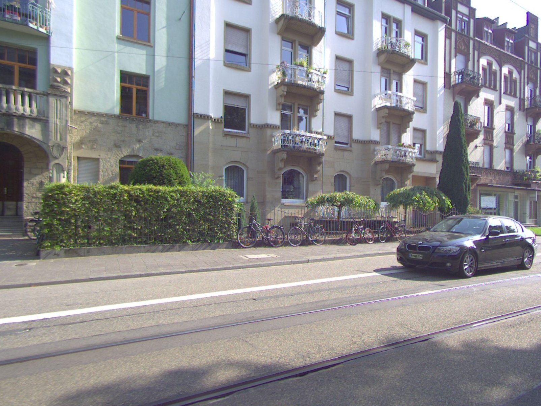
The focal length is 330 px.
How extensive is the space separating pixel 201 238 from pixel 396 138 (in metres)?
17.7

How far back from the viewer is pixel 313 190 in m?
19.9

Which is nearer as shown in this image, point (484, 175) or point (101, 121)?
point (101, 121)

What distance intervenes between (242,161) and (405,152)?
450 inches

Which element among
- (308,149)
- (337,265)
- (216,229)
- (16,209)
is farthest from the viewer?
(308,149)

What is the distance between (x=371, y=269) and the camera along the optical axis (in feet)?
26.7

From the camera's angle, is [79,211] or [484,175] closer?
[79,211]

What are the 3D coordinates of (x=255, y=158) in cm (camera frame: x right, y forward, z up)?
(-83, 1853, 235)

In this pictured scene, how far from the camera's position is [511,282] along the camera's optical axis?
683cm

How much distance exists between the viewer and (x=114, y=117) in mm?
15131

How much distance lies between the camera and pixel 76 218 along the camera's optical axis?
929 cm

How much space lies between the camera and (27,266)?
7821mm

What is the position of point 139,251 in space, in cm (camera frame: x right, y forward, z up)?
(-386, 991, -136)

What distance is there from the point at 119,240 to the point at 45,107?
6.24 m

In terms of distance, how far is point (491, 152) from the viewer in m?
29.7

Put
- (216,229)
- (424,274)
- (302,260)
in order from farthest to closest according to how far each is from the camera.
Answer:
(216,229)
(302,260)
(424,274)

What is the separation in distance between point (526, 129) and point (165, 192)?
1496 inches

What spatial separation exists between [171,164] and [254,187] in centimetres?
745

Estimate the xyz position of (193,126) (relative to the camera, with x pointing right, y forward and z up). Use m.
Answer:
(-3.83, 16.65, 3.66)

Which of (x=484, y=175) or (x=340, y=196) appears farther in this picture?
(x=484, y=175)

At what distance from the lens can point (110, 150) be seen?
49.3ft

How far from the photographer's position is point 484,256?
7.93m

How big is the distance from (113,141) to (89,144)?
0.97 metres
